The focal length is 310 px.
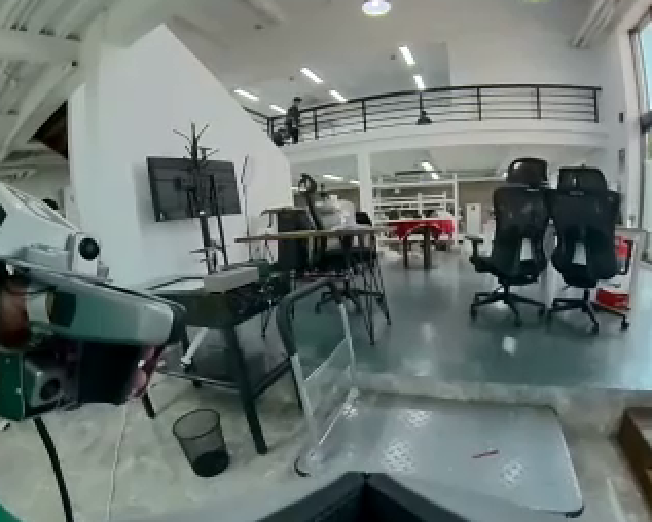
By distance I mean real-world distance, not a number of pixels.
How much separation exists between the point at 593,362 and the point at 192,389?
2720 mm

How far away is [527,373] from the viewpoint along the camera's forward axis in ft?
4.432

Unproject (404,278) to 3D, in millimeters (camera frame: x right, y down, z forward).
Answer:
(1015, 215, 3972)

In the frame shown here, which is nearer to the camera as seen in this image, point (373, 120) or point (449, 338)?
point (449, 338)

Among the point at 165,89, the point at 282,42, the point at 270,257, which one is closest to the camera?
the point at 165,89

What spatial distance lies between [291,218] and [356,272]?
1984 mm

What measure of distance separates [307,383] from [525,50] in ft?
26.448

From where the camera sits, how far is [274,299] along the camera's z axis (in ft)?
5.184

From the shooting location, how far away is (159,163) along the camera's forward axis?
326.8 centimetres

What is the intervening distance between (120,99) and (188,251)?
1848 millimetres

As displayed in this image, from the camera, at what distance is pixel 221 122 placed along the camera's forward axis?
427.4cm

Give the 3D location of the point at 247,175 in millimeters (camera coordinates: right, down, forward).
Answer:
(-1179, -1298, 4725)

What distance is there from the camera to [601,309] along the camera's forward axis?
6.567 feet

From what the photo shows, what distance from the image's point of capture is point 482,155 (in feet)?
22.145

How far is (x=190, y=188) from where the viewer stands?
3555 millimetres

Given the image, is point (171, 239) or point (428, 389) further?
point (171, 239)

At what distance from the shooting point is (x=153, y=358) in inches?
8.42

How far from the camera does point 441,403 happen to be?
1.381 m

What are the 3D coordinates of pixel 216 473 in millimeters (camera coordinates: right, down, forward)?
(-567, 1016, 1281)

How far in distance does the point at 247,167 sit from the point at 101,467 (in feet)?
13.879

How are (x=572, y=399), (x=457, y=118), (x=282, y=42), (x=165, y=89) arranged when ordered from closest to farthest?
(x=572, y=399)
(x=165, y=89)
(x=457, y=118)
(x=282, y=42)

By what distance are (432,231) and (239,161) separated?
3040mm
